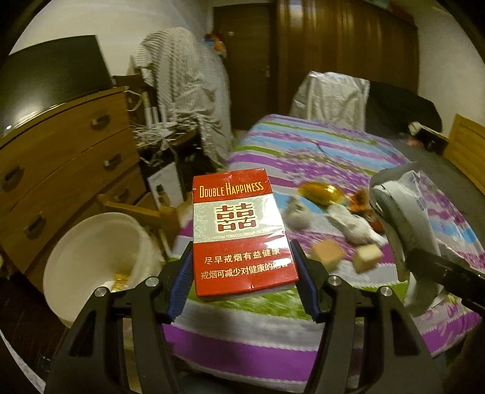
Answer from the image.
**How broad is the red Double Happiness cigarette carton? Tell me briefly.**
Roughly 5.5 centimetres.

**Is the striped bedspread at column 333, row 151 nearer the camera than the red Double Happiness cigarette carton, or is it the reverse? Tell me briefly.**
The red Double Happiness cigarette carton, it seems.

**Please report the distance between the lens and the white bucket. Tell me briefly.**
31.1 centimetres from the camera.

